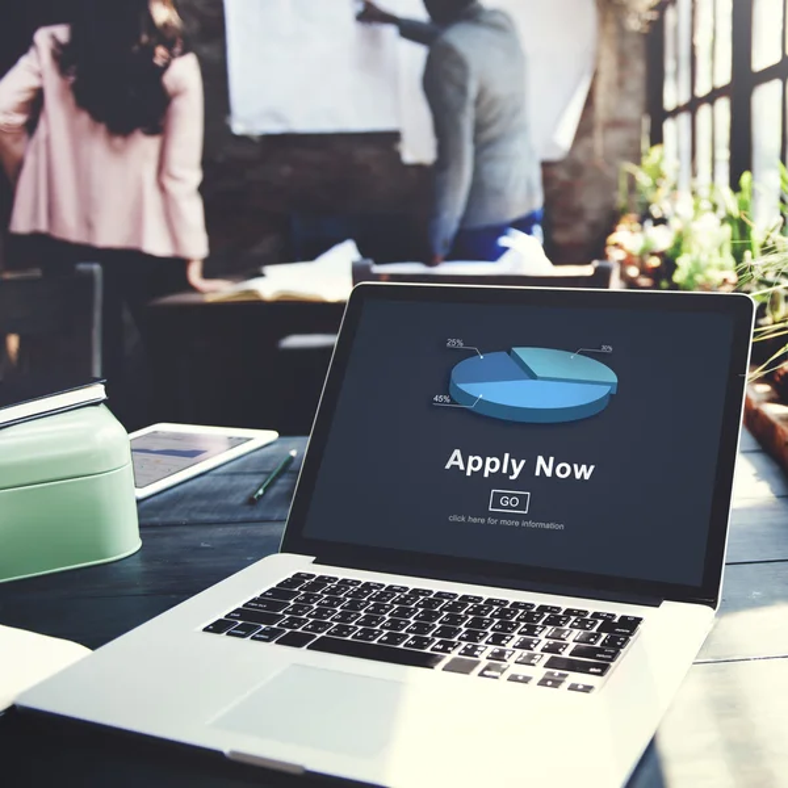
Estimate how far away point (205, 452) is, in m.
1.250
